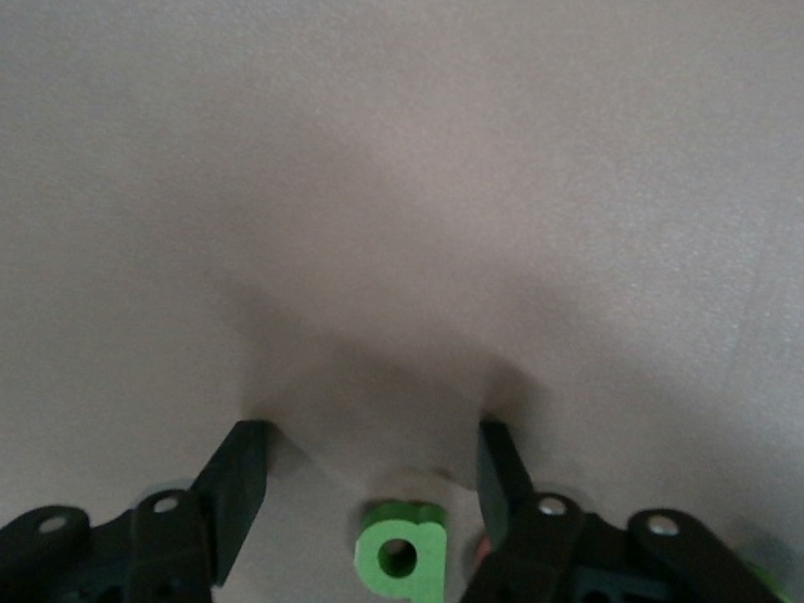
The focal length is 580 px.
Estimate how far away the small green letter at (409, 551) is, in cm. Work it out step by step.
Actual size: about 2.4 cm
Endpoints: (356, 549), (446, 554)
Size in the image = sqrt((446 - 356)^2 + (554 - 549)^2) = 90 px
Depth = focal length * actual size / size in the image = 580 * 2.4 / 90 = 15.5 cm
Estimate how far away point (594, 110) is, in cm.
13.4
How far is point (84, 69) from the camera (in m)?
0.14
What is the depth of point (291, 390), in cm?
15.1
